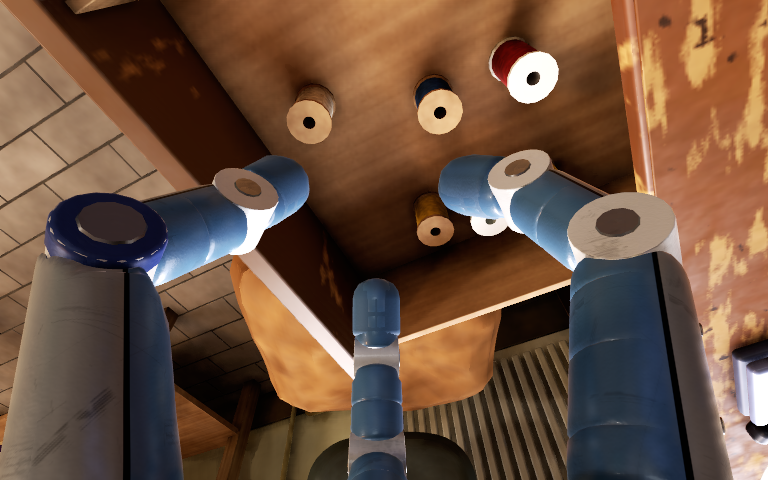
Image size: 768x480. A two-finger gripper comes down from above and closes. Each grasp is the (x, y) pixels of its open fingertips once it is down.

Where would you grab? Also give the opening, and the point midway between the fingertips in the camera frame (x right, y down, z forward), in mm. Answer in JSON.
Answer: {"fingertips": [[402, 114], [467, 82]], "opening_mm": 54, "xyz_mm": [39, -108, 306]}

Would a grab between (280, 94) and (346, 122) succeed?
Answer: Yes

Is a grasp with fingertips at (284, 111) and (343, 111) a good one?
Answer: Yes

